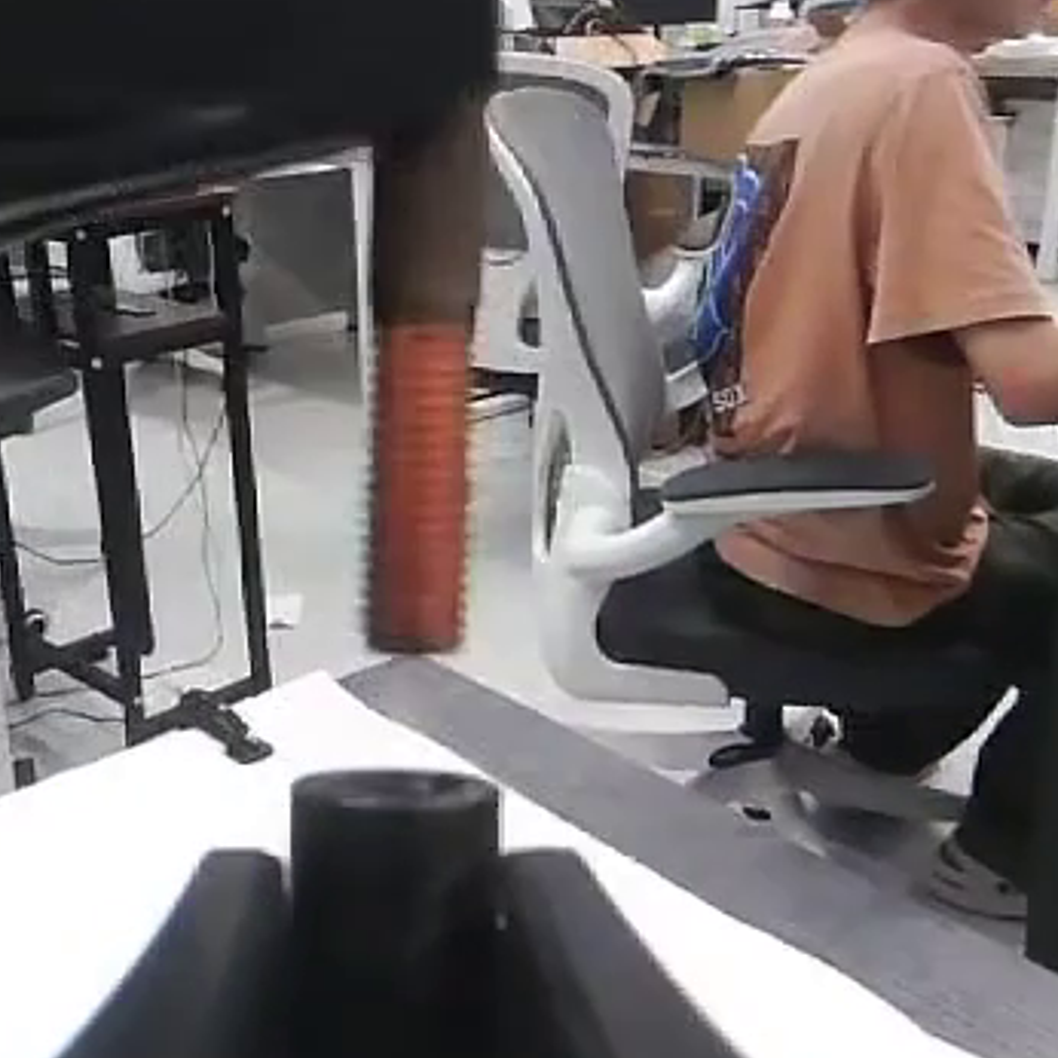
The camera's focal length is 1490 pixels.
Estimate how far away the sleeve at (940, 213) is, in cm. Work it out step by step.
Actual span ≈ 22.5 cm
Edge pixels: (919, 85), (960, 329)
Span in pixels = √((960 − 919)² + (329 − 85)²) = 247 px
Depth = focal length × actual span ÷ span in pixels = 1490 × 22.5 ÷ 247 = 135.7 cm
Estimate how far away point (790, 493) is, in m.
1.383
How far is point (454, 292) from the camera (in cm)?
12.2
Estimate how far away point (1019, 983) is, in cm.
60.9
